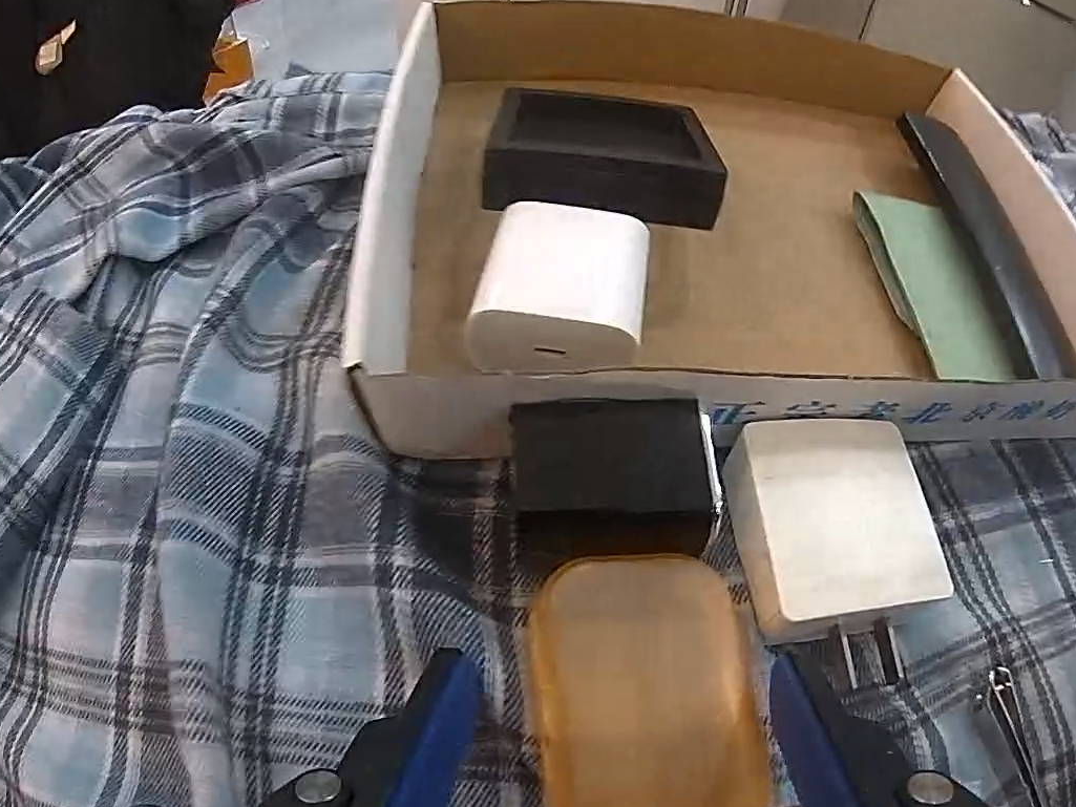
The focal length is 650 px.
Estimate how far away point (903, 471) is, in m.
0.146
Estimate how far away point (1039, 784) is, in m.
0.131
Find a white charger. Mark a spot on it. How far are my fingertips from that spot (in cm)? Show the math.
Where the fingertips would meet: pixel (622, 662), depth ≈ 13.1 cm
White charger: pixel (563, 285), depth ≈ 14.7 cm
Ahead = object depth - fingertip depth = 14.7 - 13.1 = 1.6 cm
Right of the fingertips ≈ -1.4 cm
Down from the fingertips ≈ -8.4 cm
Distance = sqrt(ahead^2 + right^2 + down^2) = sqrt(1.6^2 + (-1.4)^2 + (-8.4)^2) = 8.7 cm
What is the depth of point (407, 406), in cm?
12.7
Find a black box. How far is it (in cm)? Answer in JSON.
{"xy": [633, 157], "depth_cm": 16.0}
